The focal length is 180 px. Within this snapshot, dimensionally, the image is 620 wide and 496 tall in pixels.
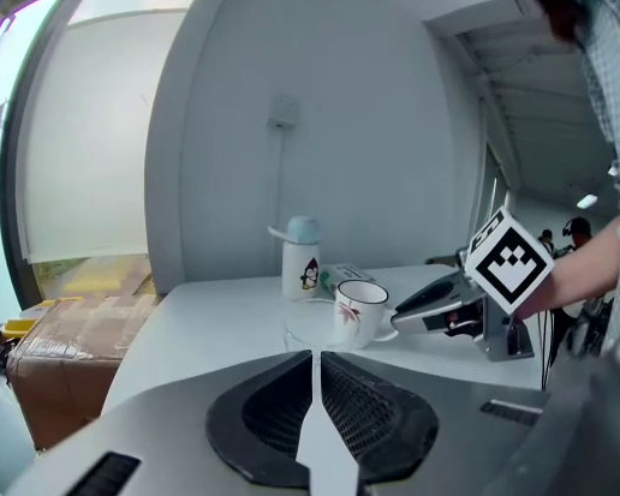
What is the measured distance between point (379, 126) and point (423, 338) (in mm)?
759

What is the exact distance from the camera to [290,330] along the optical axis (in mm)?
287

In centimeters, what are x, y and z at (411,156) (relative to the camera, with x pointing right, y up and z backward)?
(48.2, 44.9, -76.7)

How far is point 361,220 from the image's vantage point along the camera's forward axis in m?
0.71

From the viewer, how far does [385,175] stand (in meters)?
0.72

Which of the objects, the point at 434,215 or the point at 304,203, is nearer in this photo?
the point at 304,203

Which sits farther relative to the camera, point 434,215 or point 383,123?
point 434,215

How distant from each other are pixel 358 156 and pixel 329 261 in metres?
0.41

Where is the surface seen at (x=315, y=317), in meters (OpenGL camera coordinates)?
(0.010, -0.130, -0.322)

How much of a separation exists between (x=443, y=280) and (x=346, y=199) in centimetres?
50.0

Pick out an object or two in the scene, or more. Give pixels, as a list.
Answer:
- glass cup (306, 327)

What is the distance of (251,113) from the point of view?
1.479 ft

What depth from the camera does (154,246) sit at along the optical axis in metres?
0.40

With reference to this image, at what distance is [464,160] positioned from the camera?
1.07 meters

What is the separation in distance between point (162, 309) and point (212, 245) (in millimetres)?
228

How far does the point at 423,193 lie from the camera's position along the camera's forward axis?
2.866 ft

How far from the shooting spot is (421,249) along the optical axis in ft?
3.25

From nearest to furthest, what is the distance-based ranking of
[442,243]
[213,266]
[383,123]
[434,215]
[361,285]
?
[361,285], [213,266], [383,123], [434,215], [442,243]
